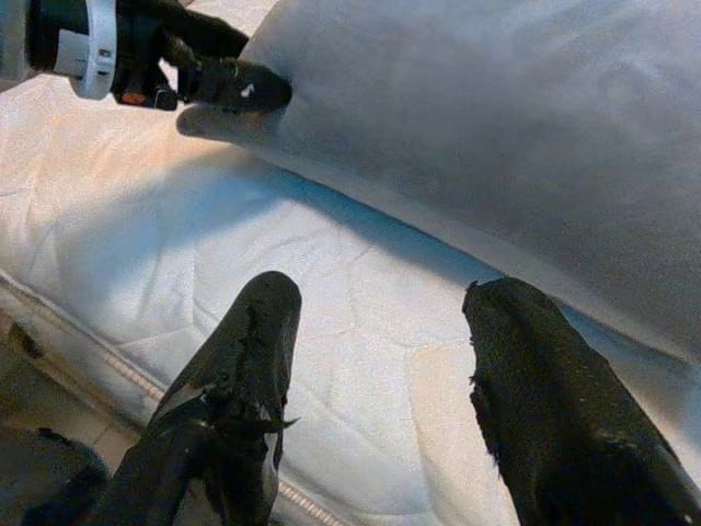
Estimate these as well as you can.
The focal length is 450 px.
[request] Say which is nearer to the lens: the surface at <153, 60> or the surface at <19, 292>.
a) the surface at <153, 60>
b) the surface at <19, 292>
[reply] a)
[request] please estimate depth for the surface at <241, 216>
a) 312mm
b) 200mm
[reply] a)
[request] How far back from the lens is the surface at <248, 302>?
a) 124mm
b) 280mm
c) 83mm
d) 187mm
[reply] c)
